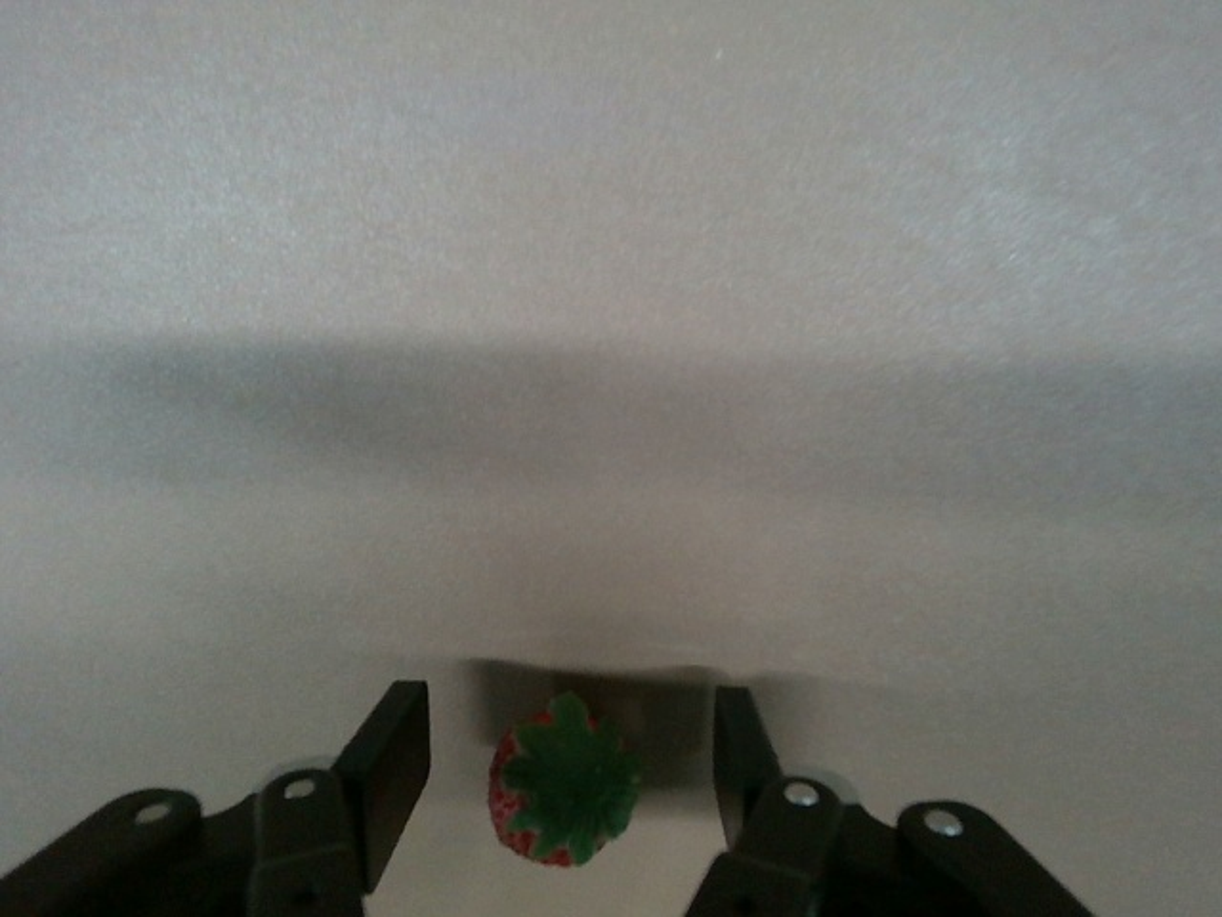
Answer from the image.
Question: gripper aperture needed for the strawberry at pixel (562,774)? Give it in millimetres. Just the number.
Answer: 30

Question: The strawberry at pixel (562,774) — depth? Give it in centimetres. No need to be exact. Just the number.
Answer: 14

